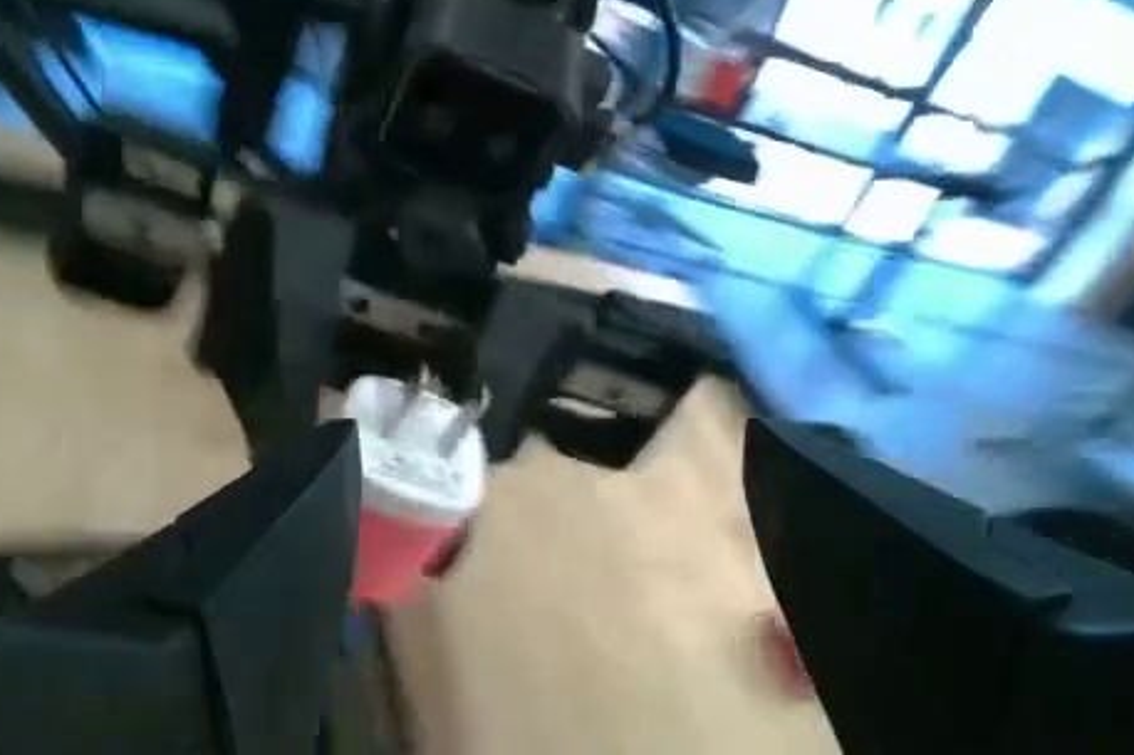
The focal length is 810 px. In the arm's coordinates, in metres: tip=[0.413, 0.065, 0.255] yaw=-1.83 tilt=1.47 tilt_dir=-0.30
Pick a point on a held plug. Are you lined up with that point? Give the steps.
Held plug: pixel (407, 481)
Going straight down, the gripper lands: below the image
Gap right in the image ≈ -0.016 m
Gap up in the image ≈ 0.026 m
Image right, in the arm's axes = (cos(yaw), sin(yaw)) = (cos(-1.83), sin(-1.83)) = (-0.256, -0.967)
Image up, in the arm's axes = (-sin(yaw), cos(yaw)) = (0.967, -0.256)
Move = gap right × image right + gap up × image up = -0.016 × (-0.256, -0.967) + 0.026 × (0.967, -0.256) = (0.029, 0.009) m
Target = tip + move = (0.413, 0.065) + (0.029, 0.009) = (0.442, 0.074) m
Length of the move = √(0.029² + 0.009²) = 0.030 m
Lined up (within 0.02 m)? 0.030 ≥ 0.02, so no
